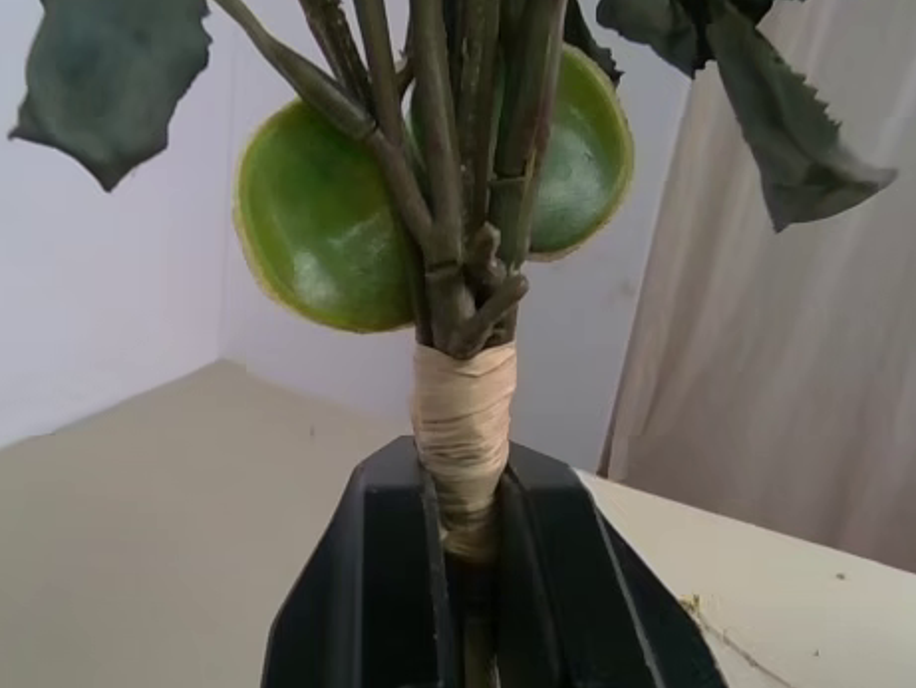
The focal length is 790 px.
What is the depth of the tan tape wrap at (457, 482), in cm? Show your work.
Physical size ≈ 2.1 cm
Endpoints: (453, 554), (466, 361)
Size in pixels = √((466 - 453)² + (554 - 361)²) = 193 px
Depth = focal length × physical size / size in pixels = 790 × 2.1 / 193 = 8.6 cm
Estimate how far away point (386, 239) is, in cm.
8.2
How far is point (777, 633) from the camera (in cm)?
53.2
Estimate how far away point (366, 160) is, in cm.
8.2
